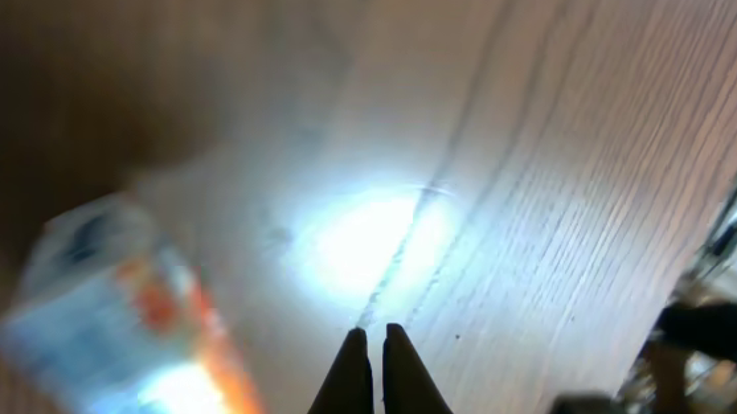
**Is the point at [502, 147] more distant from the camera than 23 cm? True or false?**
false

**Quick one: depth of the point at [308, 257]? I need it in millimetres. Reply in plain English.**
The point at [308, 257] sits 154 mm from the camera.

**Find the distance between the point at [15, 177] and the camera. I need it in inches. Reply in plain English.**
The distance between the lens and the point at [15, 177] is 4.3 in.

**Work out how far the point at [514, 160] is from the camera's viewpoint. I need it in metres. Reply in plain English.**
The point at [514, 160] appears at a camera distance of 0.180 m.

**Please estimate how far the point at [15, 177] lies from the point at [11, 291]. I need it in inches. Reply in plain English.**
The Euclidean distance from the point at [15, 177] to the point at [11, 291] measures 1.3 in.

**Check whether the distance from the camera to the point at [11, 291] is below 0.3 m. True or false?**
true

